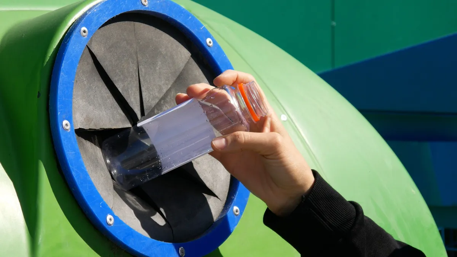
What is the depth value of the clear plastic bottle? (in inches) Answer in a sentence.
The camera is 32.7 in from the clear plastic bottle.
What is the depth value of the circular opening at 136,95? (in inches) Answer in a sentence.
The camera is 31.9 in from the circular opening at 136,95.
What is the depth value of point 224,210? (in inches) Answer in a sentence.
The camera is 33.2 in from point 224,210.
